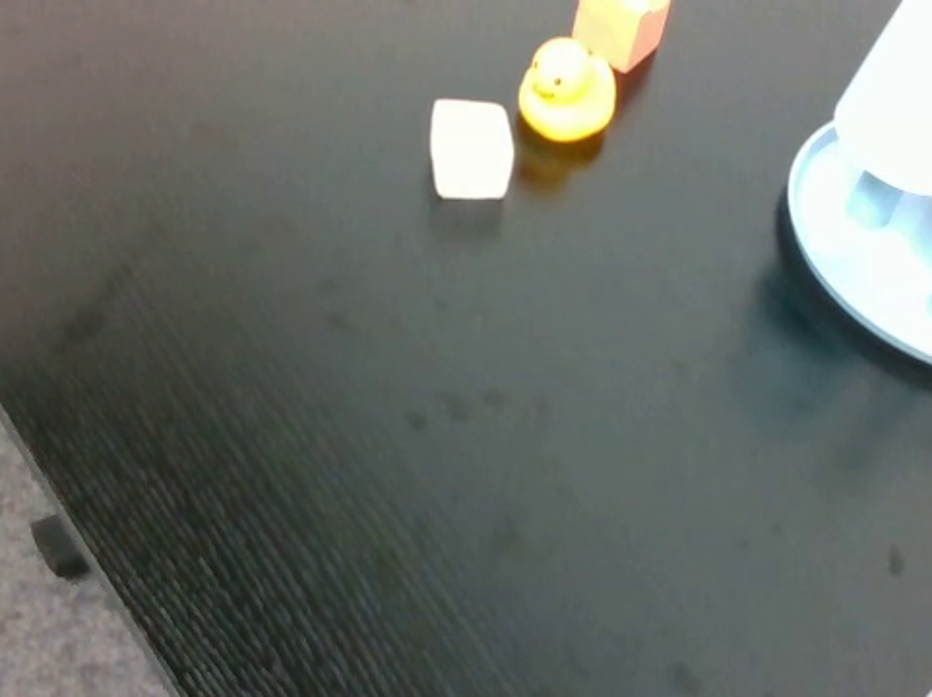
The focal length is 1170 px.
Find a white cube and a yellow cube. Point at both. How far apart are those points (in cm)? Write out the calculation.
White cube: pixel (469, 130), depth ≈ 57.1 cm
Yellow cube: pixel (621, 43), depth ≈ 64.2 cm
Difference across the image ≈ 10.2 cm
Depth difference = 64.2 - 57.1 = 7.1 cm
Distance = √(difference across the image² + depth difference²) = √(10.2² + 7.1²) = 12.4 cm
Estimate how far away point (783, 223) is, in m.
0.604
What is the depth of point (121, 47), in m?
0.575
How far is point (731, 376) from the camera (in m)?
0.539
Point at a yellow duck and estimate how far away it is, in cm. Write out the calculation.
Pixel: (568, 82)
Opposite edges: (527, 72), (613, 115)
Size in the image = √((613 - 527)² + (115 - 72)²) = 96 px
Real size ≈ 5.0 cm
Depth = focal length · real size / size in the image = 1170 · 5.0 / 96 = 60.9 cm
